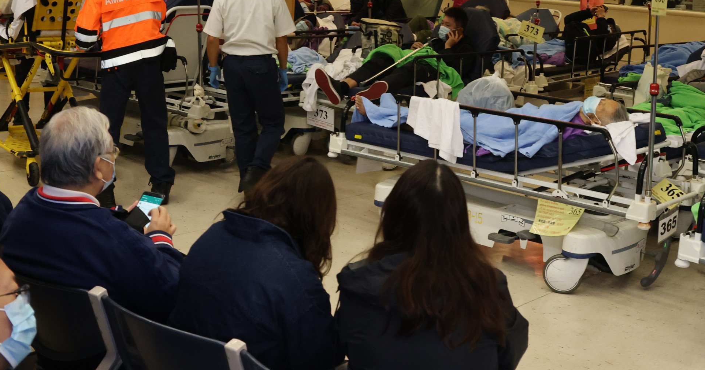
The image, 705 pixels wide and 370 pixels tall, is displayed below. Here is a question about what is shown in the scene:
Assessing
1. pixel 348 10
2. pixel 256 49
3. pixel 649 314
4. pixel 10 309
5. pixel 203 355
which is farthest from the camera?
pixel 348 10

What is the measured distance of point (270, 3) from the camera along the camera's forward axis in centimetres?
647

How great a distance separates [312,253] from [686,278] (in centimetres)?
361

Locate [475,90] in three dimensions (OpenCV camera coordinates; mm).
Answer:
(746, -576, 6091)

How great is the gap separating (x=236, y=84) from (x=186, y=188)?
96cm

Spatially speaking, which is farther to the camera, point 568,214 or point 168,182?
point 168,182

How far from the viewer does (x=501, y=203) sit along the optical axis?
19.1ft

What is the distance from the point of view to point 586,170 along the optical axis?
5787mm

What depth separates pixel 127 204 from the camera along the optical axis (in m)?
6.72

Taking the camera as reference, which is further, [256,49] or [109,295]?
[256,49]

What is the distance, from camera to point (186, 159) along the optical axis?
809cm

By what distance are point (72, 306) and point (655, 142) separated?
4.19 meters

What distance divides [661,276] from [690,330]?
0.83m

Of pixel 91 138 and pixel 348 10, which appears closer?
pixel 91 138

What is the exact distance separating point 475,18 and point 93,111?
547 centimetres

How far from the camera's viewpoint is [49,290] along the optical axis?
2741 millimetres

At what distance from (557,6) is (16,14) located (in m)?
10.3

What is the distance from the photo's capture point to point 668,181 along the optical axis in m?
5.50

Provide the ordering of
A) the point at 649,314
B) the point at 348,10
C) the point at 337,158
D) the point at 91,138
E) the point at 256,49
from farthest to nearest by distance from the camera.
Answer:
the point at 348,10
the point at 337,158
the point at 256,49
the point at 649,314
the point at 91,138

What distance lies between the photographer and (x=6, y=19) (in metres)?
8.24

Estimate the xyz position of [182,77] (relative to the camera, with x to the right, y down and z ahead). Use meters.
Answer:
(-1.41, -0.90, 8.44)

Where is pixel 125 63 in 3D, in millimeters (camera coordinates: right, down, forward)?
(-1455, -783, 6497)

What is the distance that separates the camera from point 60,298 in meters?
2.74
